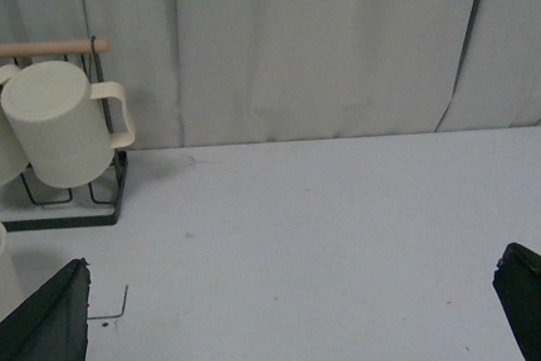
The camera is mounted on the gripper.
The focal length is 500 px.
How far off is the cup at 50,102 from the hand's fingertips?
36.6 centimetres
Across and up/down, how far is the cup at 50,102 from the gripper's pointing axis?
left 16.2 centimetres, then down 10.8 centimetres
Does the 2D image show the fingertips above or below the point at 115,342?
above
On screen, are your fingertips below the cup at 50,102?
yes
